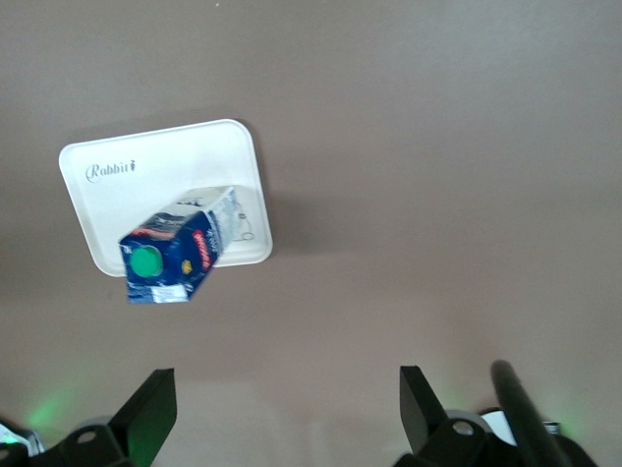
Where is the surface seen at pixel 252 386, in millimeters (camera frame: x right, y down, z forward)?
(-108, 281, 694)

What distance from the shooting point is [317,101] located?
513 mm

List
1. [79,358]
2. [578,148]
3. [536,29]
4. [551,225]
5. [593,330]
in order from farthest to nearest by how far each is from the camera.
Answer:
[79,358] > [593,330] > [551,225] > [578,148] > [536,29]

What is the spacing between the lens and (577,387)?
618 mm

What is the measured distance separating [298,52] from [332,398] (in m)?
0.569

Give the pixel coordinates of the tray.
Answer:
(115, 189)

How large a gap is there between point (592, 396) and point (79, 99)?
0.929 m

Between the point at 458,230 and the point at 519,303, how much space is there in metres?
0.156

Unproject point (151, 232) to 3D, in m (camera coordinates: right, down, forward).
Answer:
(-0.172, -0.001, 0.411)

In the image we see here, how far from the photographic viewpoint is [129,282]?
0.404 m

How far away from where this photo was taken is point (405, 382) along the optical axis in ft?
0.455

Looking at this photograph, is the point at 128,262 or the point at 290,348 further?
the point at 290,348

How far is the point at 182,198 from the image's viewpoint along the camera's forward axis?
549 mm

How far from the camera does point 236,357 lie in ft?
2.214

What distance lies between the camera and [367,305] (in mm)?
609

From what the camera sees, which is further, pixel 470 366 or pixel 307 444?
pixel 307 444

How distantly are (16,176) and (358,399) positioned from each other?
680mm

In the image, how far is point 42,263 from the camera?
65.3 cm
